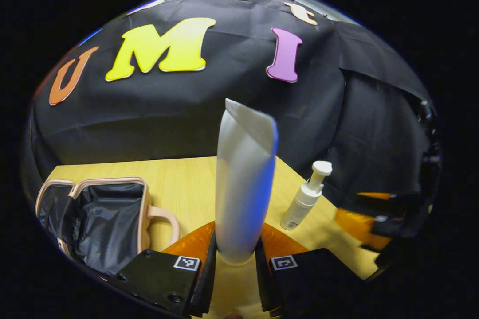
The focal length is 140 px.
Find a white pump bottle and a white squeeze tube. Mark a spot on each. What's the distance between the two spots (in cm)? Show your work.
White pump bottle: at (304, 204), depth ≈ 21.4 cm
White squeeze tube: at (243, 177), depth ≈ 7.2 cm
Gap in the image plane ≈ 13.3 cm
Depth gap = 21.4 - 7.2 = 14.2 cm
Total distance = sqrt(gap in the image plane^2 + depth gap^2) = sqrt(13.3^2 + 14.2^2) = 19.5 cm
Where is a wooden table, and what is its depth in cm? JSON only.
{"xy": [186, 181], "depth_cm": 37.8}
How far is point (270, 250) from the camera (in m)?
0.08
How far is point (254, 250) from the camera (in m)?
0.10
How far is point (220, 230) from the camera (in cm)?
9.2
